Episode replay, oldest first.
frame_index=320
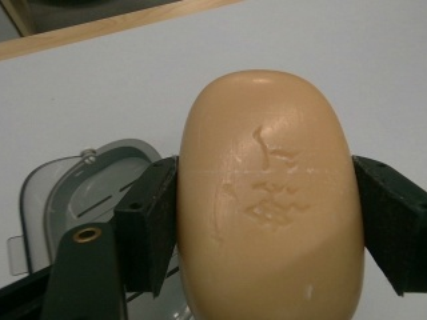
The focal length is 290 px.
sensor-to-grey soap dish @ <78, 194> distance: 8 inches
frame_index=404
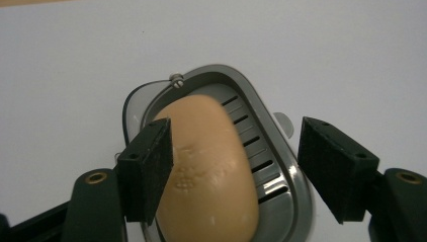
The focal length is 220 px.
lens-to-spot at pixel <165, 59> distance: 9 inches
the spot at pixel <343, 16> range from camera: 12 inches
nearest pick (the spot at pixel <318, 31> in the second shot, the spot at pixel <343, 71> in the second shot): the spot at pixel <343, 71> in the second shot
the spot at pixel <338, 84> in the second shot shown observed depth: 9 inches
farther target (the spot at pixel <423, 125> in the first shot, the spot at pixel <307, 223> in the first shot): the spot at pixel <423, 125> in the first shot
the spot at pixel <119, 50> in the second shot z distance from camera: 9 inches
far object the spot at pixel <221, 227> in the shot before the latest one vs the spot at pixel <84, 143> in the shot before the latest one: the spot at pixel <84, 143> in the shot before the latest one
